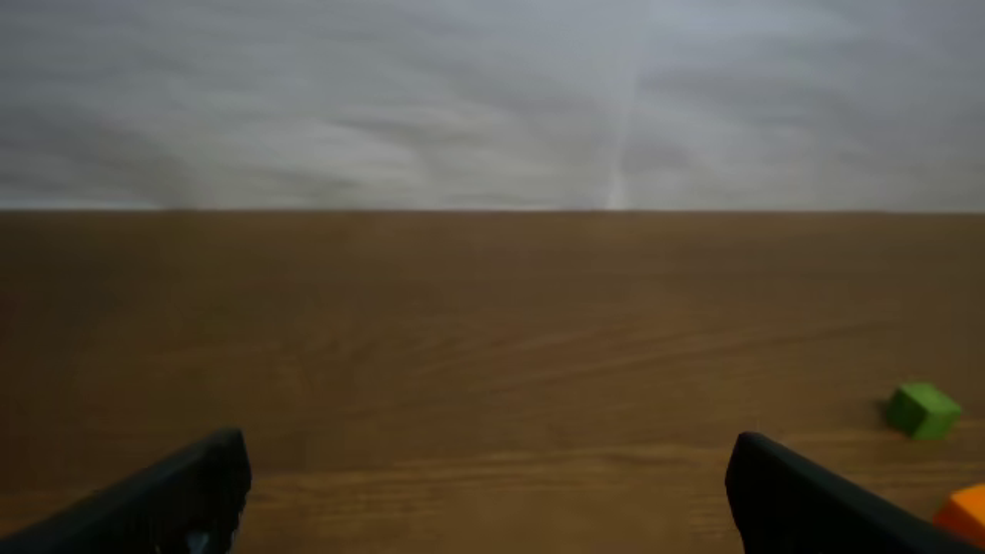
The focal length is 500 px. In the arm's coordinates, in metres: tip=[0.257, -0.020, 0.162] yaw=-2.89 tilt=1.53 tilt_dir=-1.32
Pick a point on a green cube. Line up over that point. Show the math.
Green cube: pixel (921, 408)
Where the gripper would land: below the image
Gap right in the image ≈ 0.296 m
Gap up in the image ≈ 0.202 m
Image right, in the arm's axes = (cos(yaw), sin(yaw)) = (cos(-2.89), sin(-2.89)) = (-0.969, -0.249)
Image up, in the arm's axes = (-sin(yaw), cos(yaw)) = (0.249, -0.969)
Move = gap right × image right + gap up × image up = 0.296 × (-0.969, -0.249) + 0.202 × (0.249, -0.969) = (-0.237, -0.269) m
Goal = tip + move = (0.257, -0.020) + (-0.237, -0.269) = (0.020, -0.289) m
Length of the move = √((-0.237)² + (-0.269)²) = 0.359 m
Lined up before moving (within 0.02 m)? 0.359 ≥ 0.02, so no
